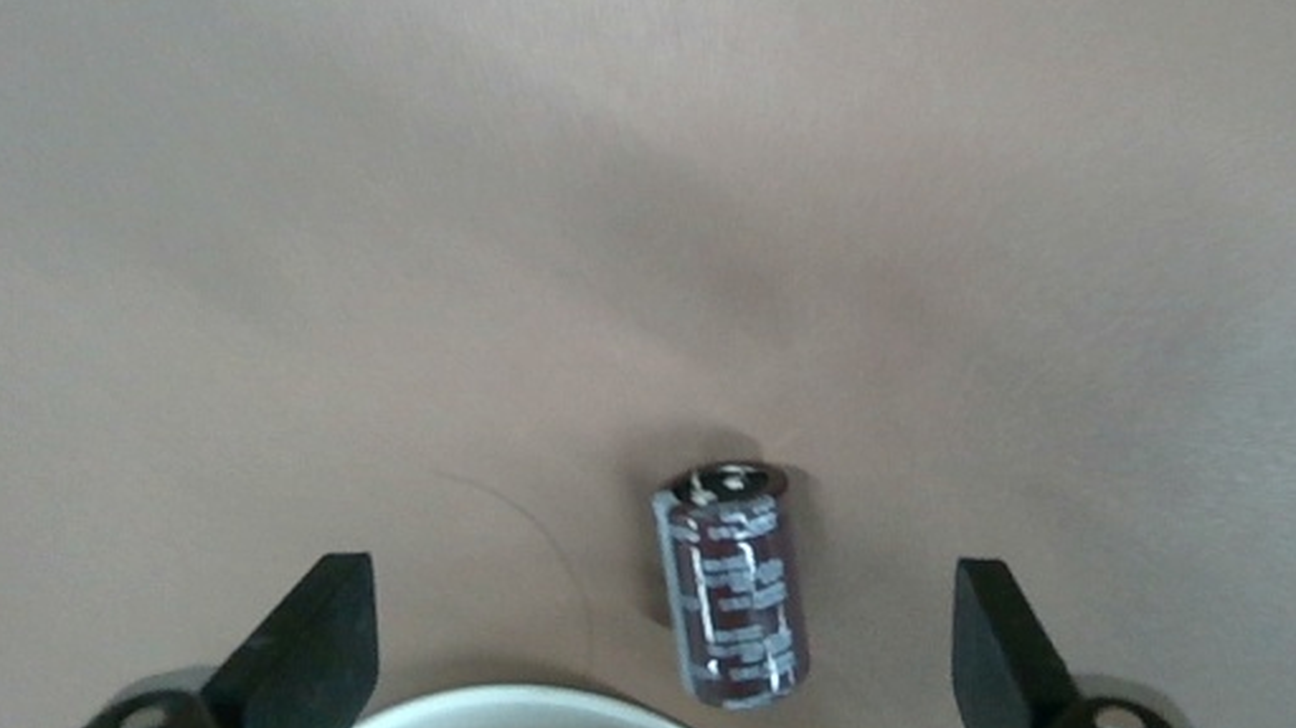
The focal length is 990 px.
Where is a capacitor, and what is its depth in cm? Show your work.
Position in the image: (731, 584)
Opposite edges: (717, 466), (746, 708)
Size in pixels = √((746 - 717)² + (708 - 466)²) = 244 px
Physical size ≈ 5.1 cm
Depth = focal length × physical size / size in pixels = 990 × 5.1 / 244 = 20.7 cm
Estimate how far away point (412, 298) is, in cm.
23.2
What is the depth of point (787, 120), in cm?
21.9
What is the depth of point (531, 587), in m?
0.241
